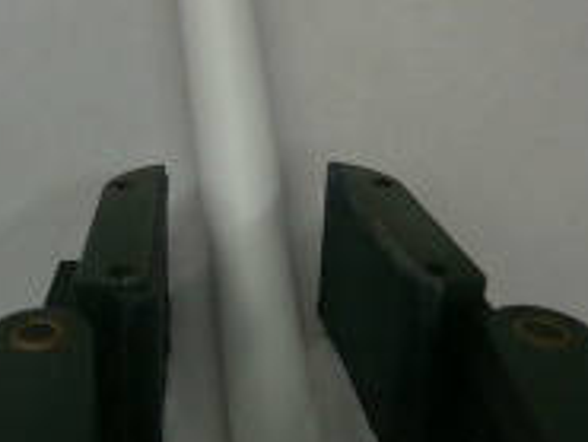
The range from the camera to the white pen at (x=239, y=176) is 3.7 inches.
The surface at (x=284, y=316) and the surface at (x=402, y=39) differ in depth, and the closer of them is the surface at (x=284, y=316).
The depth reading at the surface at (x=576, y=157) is 4.9 inches.
